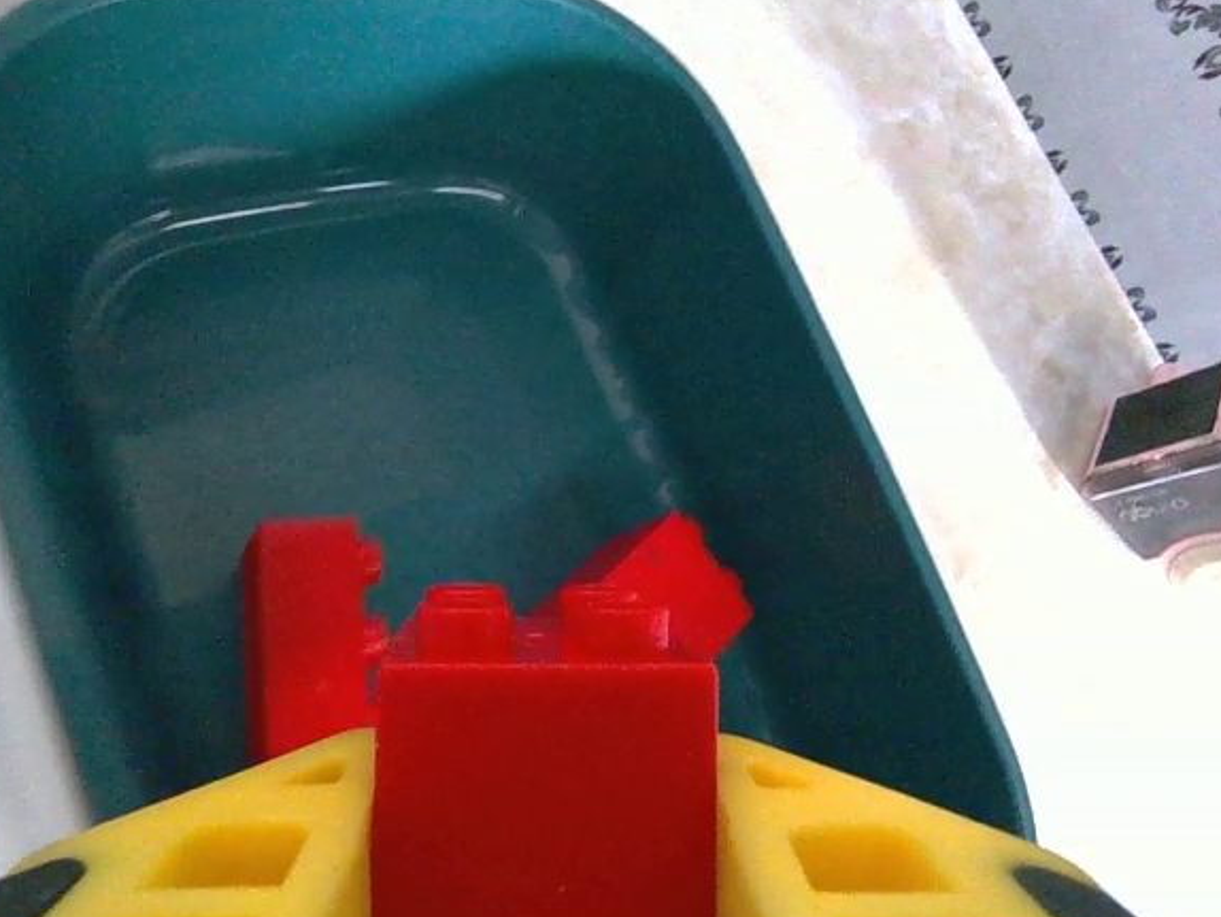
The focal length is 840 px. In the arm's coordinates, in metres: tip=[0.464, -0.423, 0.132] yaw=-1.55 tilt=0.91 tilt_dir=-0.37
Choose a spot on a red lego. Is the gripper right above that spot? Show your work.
Red lego: pixel (545, 796)
Where the gripper would land: (544, 778)
Offset right in the picture ≈ -0.010 m
Offset up in the picture ≈ -0.002 m
Picture right, in the arm's axes = (cos(yaw), sin(yaw)) = (cos(-1.55), sin(-1.55)) = (0.021, -1.000)
Picture up, in the arm's axes = (-sin(yaw), cos(yaw)) = (1.000, 0.021)
Move = offset right × picture right + offset up × picture up = -0.010 × (0.021, -1.000) + (-0.002) × (1.000, 0.021) = (-0.002, 0.010) m
Goal = tip + move = (0.464, -0.423) + (-0.002, 0.010) = (0.462, -0.413) m
Length of the move = √((-0.002)² + 0.010²) = 0.010 m
Lined up (within 0.02 m)? 0.010 < 0.02, so yes
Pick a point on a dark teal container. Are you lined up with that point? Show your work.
Dark teal container: pixel (807, 445)
Where the gripper would land: (544, 778)
Offset right in the picture ≈ 0.095 m
Offset up in the picture ≈ 0.076 m
Picture right, in the arm's axes = (cos(yaw), sin(yaw)) = (cos(-1.55), sin(-1.55)) = (0.021, -1.000)
Picture up, in the arm's axes = (-sin(yaw), cos(yaw)) = (1.000, 0.021)
Move = offset right × picture right + offset up × picture up = 0.095 × (0.021, -1.000) + 0.076 × (1.000, 0.021) = (0.078, -0.093) m
Goal = tip + move = (0.464, -0.423) + (0.078, -0.093) = (0.542, -0.516) m
Length of the move = √(0.078² + (-0.093)²) = 0.121 m
Lined up (within 0.02 m)? 0.121 ≥ 0.02, so no
